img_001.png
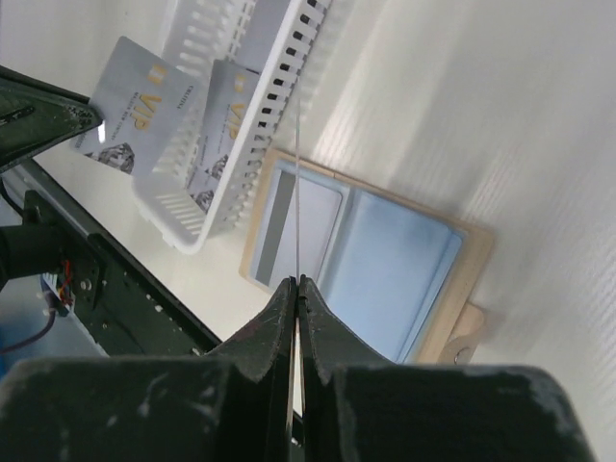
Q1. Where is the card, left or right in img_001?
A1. Left.

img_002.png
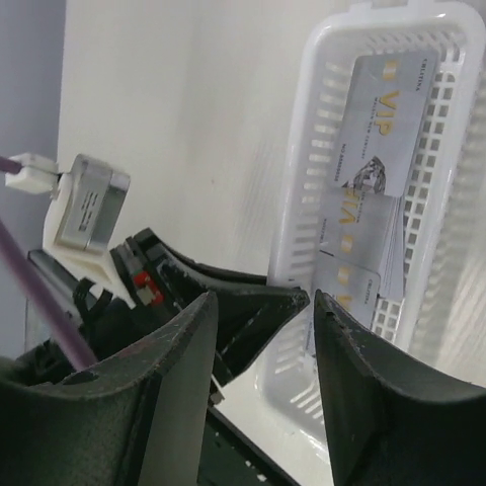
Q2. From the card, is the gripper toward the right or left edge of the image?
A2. Left.

